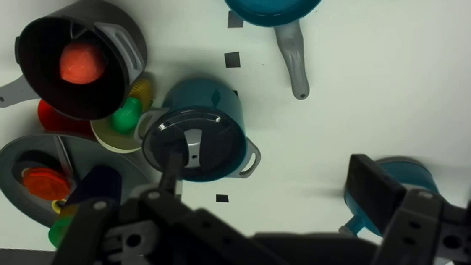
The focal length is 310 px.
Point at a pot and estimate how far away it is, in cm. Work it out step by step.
Location: (206, 93)
Opposite edges: (145, 156), (242, 118)
Size in pixels = sqrt((242 - 145)^2 + (156 - 118)^2) = 104 px
Real size: about 12.0 cm
Distance from the camera = focal length * real size / size in pixels = 310 * 12.0 / 104 = 35.8 cm
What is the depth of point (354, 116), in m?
0.411
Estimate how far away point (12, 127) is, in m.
0.461
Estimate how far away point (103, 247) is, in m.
0.091
